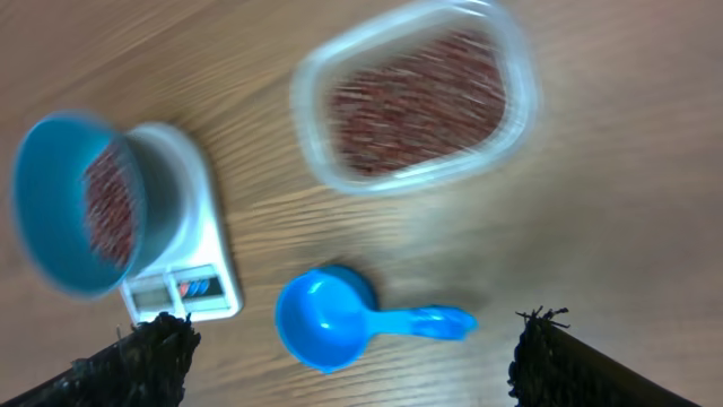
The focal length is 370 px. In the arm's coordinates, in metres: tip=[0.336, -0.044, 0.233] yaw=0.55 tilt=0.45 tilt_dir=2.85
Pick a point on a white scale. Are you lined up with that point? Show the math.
White scale: pixel (182, 286)
Where the gripper would land: (443, 215)
Gap right in the picture ≈ -0.277 m
Gap up in the picture ≈ -0.090 m
Picture right, in the arm's axes = (cos(yaw), sin(yaw)) = (cos(0.55), sin(0.55)) = (0.853, 0.523)
Picture up, in the arm's axes = (-sin(yaw), cos(yaw)) = (-0.523, 0.853)
Move = gap right × picture right + gap up × picture up = -0.277 × (0.853, 0.523) + (-0.090) × (-0.523, 0.853) = (-0.189, -0.222) m
Goal = tip + move = (0.336, -0.044) + (-0.189, -0.222) = (0.147, -0.266) m
Distance to move = √((-0.189)² + (-0.222)²) = 0.292 m
Lined up (within 0.02 m)? 0.292 ≥ 0.02, so no
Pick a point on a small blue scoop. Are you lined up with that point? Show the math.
Small blue scoop: pixel (330, 320)
Where the gripper would land: (443, 215)
Gap right in the picture ≈ -0.105 m
Gap up in the picture ≈ -0.108 m
Picture right, in the arm's axes = (cos(yaw), sin(yaw)) = (cos(0.55), sin(0.55)) = (0.853, 0.523)
Picture up, in the arm's axes = (-sin(yaw), cos(yaw)) = (-0.523, 0.853)
Move = gap right × picture right + gap up × picture up = -0.105 × (0.853, 0.523) + (-0.108) × (-0.523, 0.853) = (-0.033, -0.147) m
Goal = tip + move = (0.336, -0.044) + (-0.033, -0.147) = (0.303, -0.191) m
Distance to move = √((-0.033)² + (-0.147)²) = 0.151 m
Lined up (within 0.02 m)? 0.151 ≥ 0.02, so no
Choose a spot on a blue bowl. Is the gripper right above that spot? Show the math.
Blue bowl: pixel (71, 136)
Where the gripper would land: (443, 215)
Gap right in the picture ≈ -0.351 m
Gap up in the picture ≈ 0.071 m
Picture right, in the arm's axes = (cos(yaw), sin(yaw)) = (cos(0.55), sin(0.55)) = (0.853, 0.523)
Picture up, in the arm's axes = (-sin(yaw), cos(yaw)) = (-0.523, 0.853)
Move = gap right × picture right + gap up × picture up = -0.351 × (0.853, 0.523) + 0.071 × (-0.523, 0.853) = (-0.337, -0.123) m
Goal = tip + move = (0.336, -0.044) + (-0.337, -0.123) = (-0.001, -0.167) m
Distance to move = √((-0.337)² + (-0.123)²) = 0.359 m
Lined up (within 0.02 m)? 0.359 ≥ 0.02, so no
